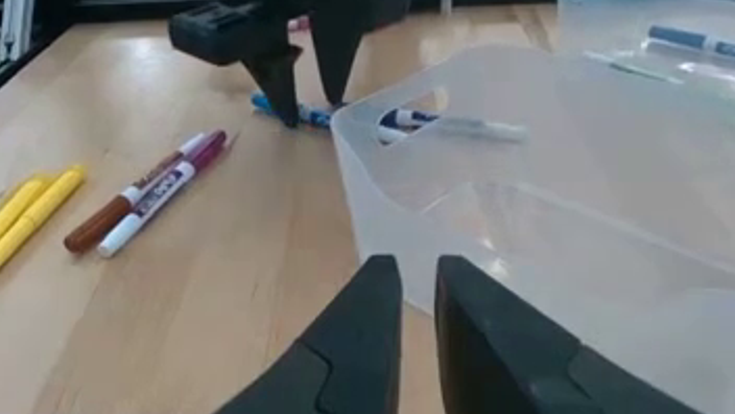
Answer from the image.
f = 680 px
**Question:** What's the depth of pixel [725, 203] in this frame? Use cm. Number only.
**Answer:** 32.9

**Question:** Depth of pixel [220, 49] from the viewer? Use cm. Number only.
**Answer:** 39.0

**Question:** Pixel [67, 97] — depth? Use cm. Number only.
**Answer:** 55.3

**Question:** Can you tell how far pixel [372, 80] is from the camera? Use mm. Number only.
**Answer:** 553

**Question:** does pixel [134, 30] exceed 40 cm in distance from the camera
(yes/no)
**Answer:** Yes.

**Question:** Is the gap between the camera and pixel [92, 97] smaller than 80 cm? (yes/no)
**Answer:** Yes.

